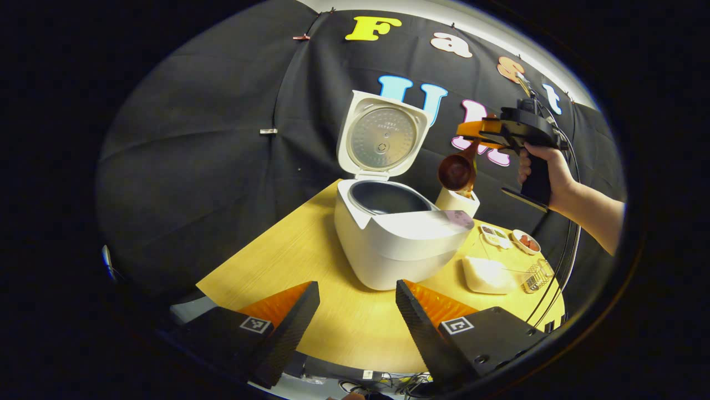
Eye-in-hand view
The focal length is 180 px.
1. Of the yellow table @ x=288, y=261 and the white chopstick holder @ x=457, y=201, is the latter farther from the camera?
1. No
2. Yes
2. Yes
